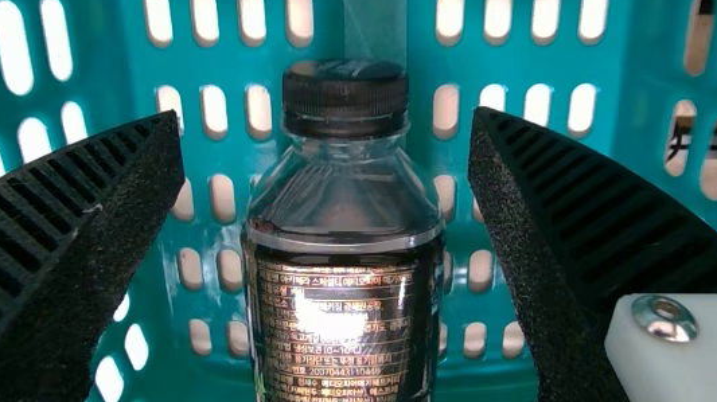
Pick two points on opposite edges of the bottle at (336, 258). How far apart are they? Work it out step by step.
Actual size ≈ 6.2 cm
Endpoints: (242, 258), (441, 258)
Apparent size = 441 - 242 = 199 px
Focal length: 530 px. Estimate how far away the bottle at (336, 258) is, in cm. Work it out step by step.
Distance = focal length · actual size / apparent size = 530 · 6.2 / 199 = 16.5 cm
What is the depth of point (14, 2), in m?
0.15
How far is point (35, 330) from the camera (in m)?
0.08
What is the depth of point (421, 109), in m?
0.21
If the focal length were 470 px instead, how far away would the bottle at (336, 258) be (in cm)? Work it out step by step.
Distance = focal length · actual size / apparent size = 470 · 6.2 / 199 = 14.6 cm
